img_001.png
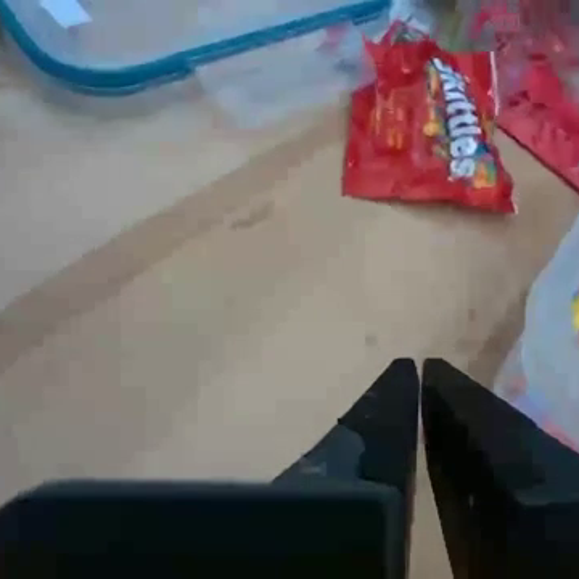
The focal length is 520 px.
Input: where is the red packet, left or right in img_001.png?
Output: right
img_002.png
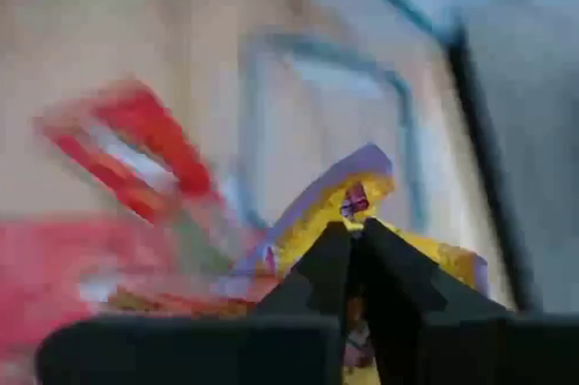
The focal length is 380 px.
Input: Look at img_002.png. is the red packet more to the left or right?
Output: left
